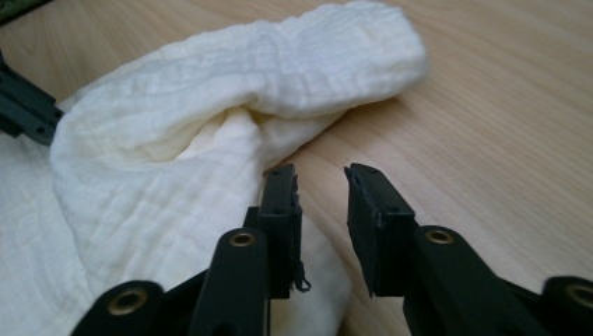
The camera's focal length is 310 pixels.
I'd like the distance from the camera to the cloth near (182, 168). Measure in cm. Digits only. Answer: 11.2
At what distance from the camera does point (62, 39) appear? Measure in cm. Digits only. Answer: 23.7
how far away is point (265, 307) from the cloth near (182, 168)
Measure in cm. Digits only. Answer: 7.5
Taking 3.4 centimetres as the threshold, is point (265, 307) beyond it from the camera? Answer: yes
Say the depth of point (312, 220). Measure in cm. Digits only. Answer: 13.4
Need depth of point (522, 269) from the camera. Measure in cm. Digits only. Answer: 11.2
